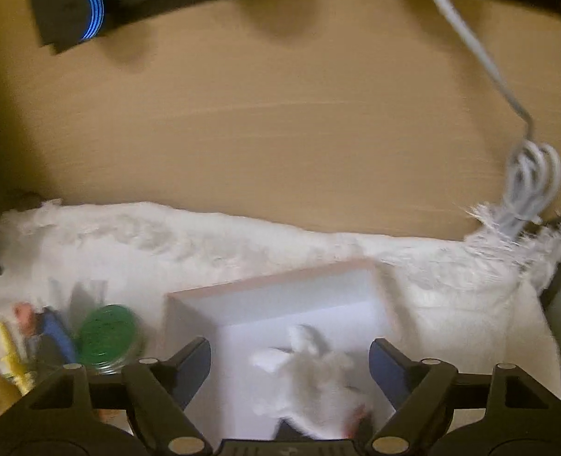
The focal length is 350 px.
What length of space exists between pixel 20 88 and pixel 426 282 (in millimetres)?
516

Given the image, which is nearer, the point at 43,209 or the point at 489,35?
the point at 489,35

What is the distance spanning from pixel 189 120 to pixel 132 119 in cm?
6.6

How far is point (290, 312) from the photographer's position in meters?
0.334

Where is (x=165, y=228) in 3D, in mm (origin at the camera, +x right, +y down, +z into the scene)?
(-121, -1, 351)

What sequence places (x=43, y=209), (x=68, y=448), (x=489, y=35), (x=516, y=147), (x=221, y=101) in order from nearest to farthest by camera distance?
1. (x=68, y=448)
2. (x=489, y=35)
3. (x=516, y=147)
4. (x=221, y=101)
5. (x=43, y=209)

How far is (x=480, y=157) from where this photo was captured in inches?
10.26

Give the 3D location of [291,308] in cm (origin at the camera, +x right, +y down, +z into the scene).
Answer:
(1.0, 7.7, 33.0)

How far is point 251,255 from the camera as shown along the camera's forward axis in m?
0.342

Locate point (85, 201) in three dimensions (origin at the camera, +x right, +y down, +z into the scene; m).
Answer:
(-0.262, -0.042, 0.414)

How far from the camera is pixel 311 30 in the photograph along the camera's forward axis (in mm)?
235

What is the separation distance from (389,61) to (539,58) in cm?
12.6

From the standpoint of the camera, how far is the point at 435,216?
308mm

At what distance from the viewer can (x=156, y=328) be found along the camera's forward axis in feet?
1.086

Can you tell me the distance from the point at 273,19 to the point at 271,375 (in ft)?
0.985

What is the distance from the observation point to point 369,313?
1.074 feet

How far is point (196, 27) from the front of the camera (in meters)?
0.250

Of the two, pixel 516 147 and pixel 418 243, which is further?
pixel 418 243

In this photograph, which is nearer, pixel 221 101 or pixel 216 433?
pixel 216 433

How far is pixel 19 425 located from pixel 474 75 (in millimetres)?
312

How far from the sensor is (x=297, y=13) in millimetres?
229

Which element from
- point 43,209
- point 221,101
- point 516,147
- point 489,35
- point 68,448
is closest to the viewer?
point 68,448

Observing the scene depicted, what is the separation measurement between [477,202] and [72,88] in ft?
1.410
